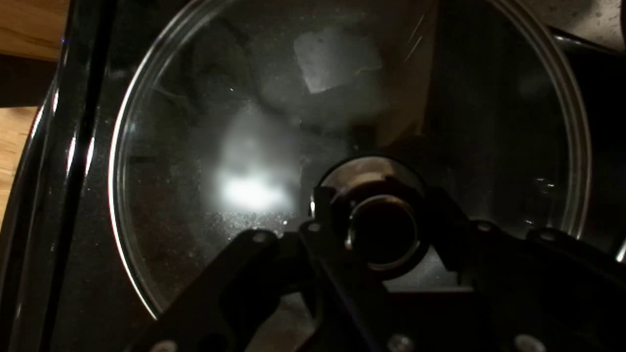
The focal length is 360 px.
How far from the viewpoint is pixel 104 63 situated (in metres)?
0.265

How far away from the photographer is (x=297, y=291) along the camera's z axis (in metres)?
0.124

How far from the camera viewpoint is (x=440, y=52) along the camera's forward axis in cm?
23.7

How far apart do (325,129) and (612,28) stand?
28.4 centimetres

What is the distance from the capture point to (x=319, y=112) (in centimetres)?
25.6

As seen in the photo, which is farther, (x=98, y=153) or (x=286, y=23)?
(x=98, y=153)

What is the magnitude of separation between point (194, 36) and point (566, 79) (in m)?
0.207

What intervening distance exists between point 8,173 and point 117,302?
1103 millimetres

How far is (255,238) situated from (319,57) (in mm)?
164

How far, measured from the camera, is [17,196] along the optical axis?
0.337m

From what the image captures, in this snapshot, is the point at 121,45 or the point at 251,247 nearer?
the point at 251,247

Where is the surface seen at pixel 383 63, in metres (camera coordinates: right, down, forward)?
(0.048, -0.077, 0.245)

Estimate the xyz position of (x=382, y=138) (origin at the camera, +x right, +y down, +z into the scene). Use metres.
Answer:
(0.050, -0.027, 0.259)

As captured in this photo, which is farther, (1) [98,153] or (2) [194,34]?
(1) [98,153]

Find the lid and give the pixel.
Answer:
(219, 107)

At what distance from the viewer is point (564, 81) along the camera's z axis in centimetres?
19.9

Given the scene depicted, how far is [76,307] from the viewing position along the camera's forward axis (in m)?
0.295

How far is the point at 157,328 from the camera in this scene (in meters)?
0.082
